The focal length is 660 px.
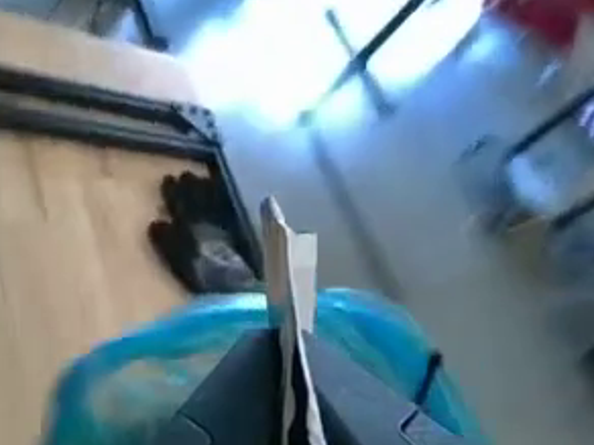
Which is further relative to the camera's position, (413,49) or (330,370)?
(413,49)

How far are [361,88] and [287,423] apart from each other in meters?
3.49

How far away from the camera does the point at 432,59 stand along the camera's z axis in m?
3.97

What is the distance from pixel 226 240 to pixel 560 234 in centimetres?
301.3

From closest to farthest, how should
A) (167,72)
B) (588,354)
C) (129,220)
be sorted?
(129,220), (167,72), (588,354)

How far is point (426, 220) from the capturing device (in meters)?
3.07

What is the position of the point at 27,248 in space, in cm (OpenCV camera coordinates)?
(-24.4, 2.4, 57.2)

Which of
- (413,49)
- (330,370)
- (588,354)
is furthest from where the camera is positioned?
(413,49)

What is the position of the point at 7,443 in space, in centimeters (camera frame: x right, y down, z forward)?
(-21.5, 16.5, 46.1)

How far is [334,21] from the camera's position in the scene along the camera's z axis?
3.73m

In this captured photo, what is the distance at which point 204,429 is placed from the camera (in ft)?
0.22

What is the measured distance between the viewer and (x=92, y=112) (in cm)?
72.5

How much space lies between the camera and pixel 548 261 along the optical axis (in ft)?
11.32

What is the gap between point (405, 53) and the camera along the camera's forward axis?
12.752 ft

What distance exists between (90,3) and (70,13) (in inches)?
6.00

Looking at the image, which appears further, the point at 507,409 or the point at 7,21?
the point at 507,409

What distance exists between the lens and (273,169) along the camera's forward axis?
2.54m

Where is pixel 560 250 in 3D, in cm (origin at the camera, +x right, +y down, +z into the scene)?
(128.5, 14.5, 342.5)

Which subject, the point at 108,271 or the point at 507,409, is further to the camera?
the point at 507,409

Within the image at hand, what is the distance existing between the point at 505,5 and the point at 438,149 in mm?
838

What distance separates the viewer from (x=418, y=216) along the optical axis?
3.03 m

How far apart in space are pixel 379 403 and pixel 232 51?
9.546ft

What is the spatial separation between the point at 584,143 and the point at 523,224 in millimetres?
479
